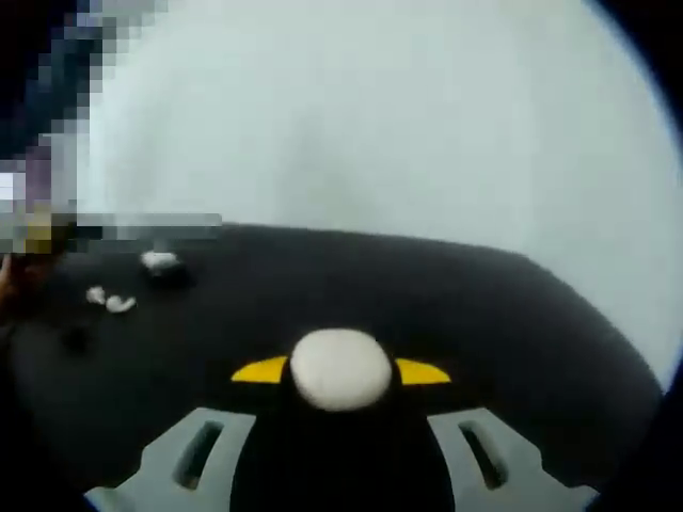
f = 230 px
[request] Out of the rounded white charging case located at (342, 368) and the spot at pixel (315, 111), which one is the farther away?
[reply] The spot at pixel (315, 111)
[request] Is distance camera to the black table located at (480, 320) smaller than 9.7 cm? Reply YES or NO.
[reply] NO
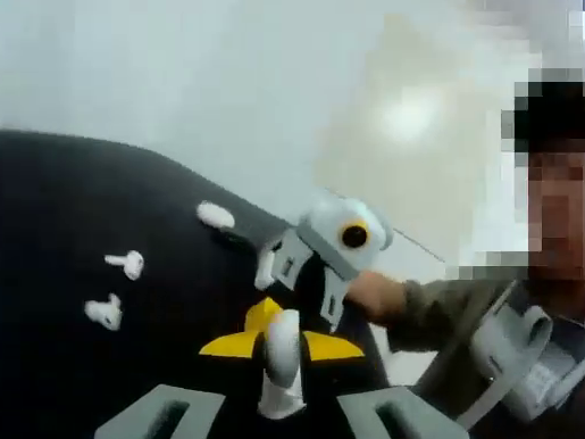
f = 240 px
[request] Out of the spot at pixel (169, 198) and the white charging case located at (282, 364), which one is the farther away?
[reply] The spot at pixel (169, 198)
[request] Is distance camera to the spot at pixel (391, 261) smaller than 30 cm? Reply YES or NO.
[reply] NO
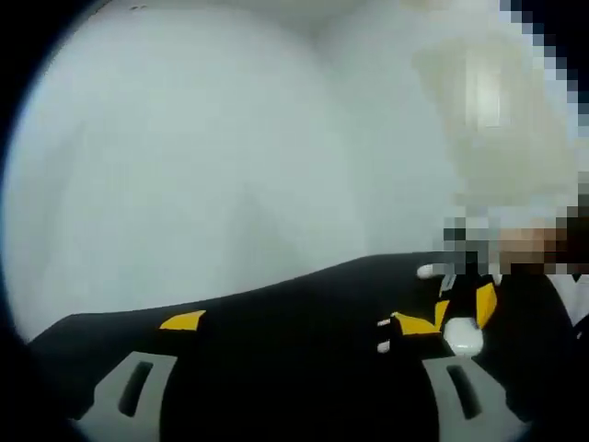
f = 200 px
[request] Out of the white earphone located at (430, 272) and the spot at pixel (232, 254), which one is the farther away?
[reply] The spot at pixel (232, 254)
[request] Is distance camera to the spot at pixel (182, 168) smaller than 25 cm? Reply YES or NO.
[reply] NO
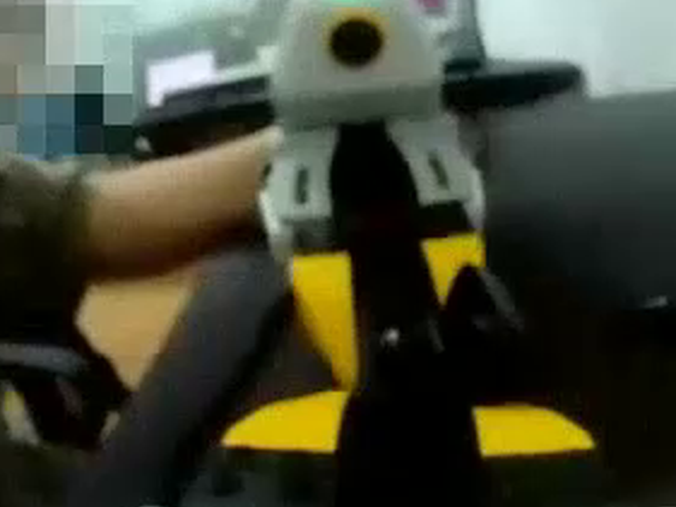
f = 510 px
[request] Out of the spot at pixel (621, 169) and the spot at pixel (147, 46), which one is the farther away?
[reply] The spot at pixel (147, 46)
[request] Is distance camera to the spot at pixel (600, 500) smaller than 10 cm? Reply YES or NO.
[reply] YES
